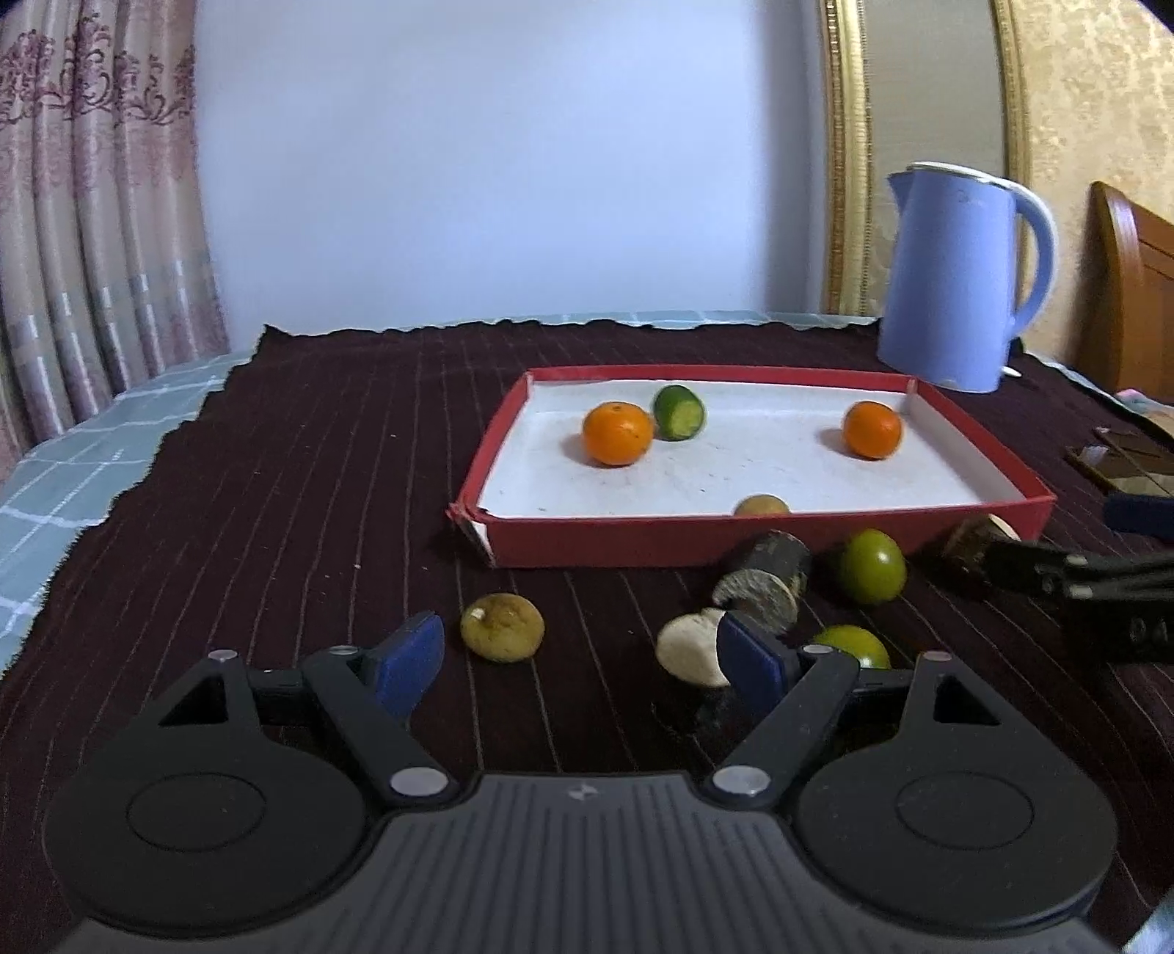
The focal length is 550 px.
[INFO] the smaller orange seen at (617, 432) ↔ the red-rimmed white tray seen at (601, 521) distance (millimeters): 102
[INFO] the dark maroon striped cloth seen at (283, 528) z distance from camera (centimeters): 28.2
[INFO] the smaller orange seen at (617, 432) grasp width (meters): 0.042
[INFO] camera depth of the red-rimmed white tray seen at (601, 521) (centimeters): 22.5
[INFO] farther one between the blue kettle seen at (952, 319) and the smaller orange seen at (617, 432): blue kettle
